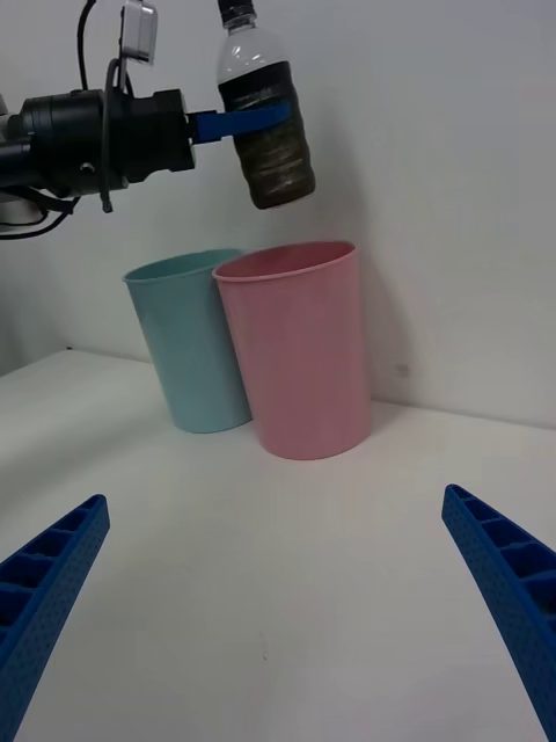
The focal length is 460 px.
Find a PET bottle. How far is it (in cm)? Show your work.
Pixel: (277, 165)
Endpoints: (226, 108), (295, 91)
Size in pixels = sqrt((295 - 226)^2 + (108 - 91)^2) = 71 px
True size: about 6.1 cm
Depth = focal length * true size / size in pixels = 460 * 6.1 / 71 = 39.5 cm
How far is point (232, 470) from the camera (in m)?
0.54
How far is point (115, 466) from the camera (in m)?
0.59
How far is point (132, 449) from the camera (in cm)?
62.1
